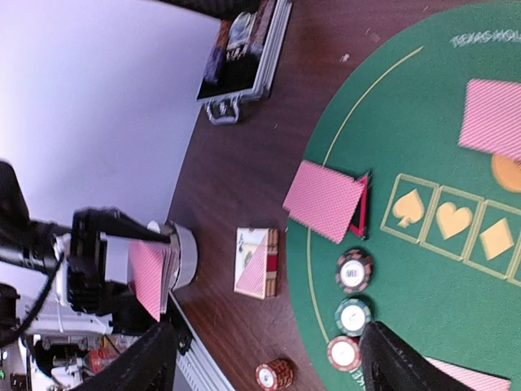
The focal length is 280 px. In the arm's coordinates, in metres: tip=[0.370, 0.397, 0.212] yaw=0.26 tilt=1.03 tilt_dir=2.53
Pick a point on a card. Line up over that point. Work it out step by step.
Card: at (491, 130)
Spot straight below the gripper: (420, 292)
Offset right in the image ~ 0.094 m
Offset up in the image ~ 0.127 m
Image right, in the arm's axes = (cos(yaw), sin(yaw)) = (cos(0.26), sin(0.26)) = (0.966, 0.257)
Image up, in the arm's axes = (-sin(yaw), cos(yaw)) = (-0.257, 0.966)
Move = offset right * image right + offset up * image up = 0.094 * (0.966, 0.257) + 0.127 * (-0.257, 0.966) = (0.058, 0.147) m
Target = tip + move = (0.370, 0.397) + (0.058, 0.147) = (0.428, 0.544) m
Distance to move = sqrt(0.058**2 + 0.147**2) = 0.158 m
Lined up before the move (within 0.02 m)? 0.158 >= 0.02, so no
